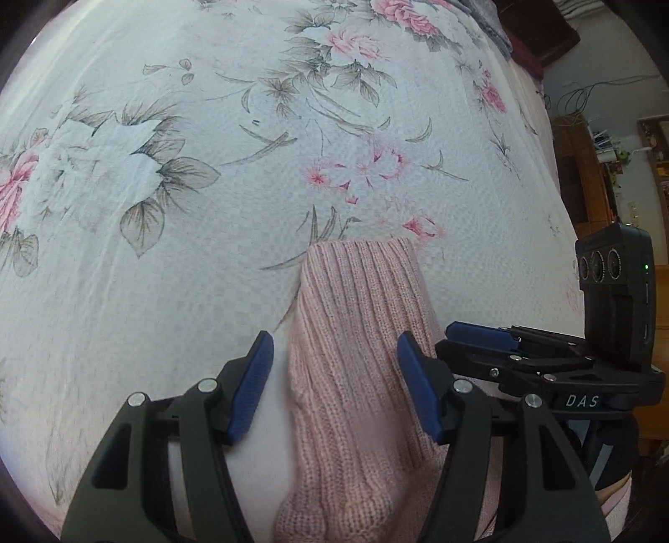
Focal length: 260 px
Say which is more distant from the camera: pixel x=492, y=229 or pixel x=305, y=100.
pixel x=492, y=229
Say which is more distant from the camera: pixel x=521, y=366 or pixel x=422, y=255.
pixel x=422, y=255
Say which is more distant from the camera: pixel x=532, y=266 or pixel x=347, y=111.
pixel x=532, y=266
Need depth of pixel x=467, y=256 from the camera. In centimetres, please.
23.7 cm
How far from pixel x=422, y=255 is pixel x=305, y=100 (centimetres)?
18.7 cm
